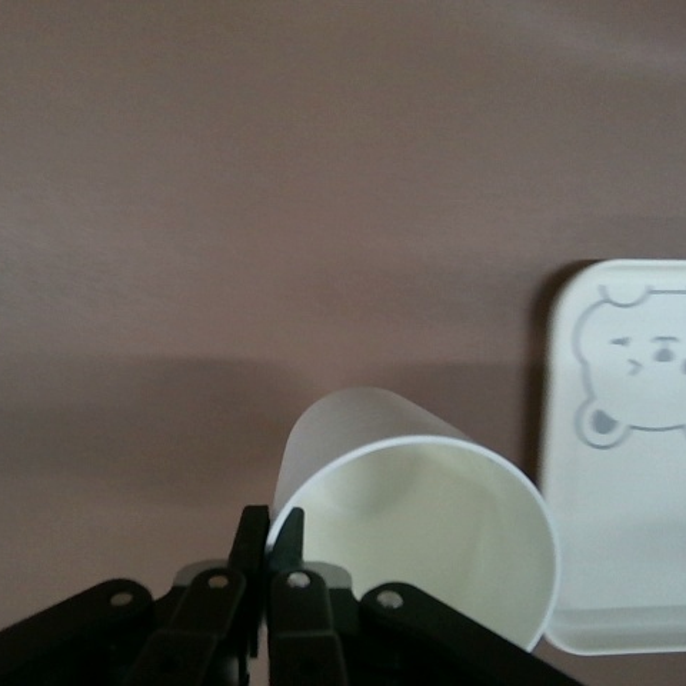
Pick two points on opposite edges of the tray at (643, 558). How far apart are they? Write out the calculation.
True size: about 22.0 cm
Edge pixels: (649, 260), (649, 652)
Size in the image = 652 - 260 = 392 px
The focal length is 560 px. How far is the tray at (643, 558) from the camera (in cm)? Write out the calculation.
Depth = focal length * true size / size in the image = 560 * 22.0 / 392 = 31.4 cm
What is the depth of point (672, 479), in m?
0.308
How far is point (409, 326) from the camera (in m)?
0.291
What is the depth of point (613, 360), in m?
0.297
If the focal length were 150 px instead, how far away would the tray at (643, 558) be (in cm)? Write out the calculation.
Depth = focal length * true size / size in the image = 150 * 22.0 / 392 = 8.4 cm
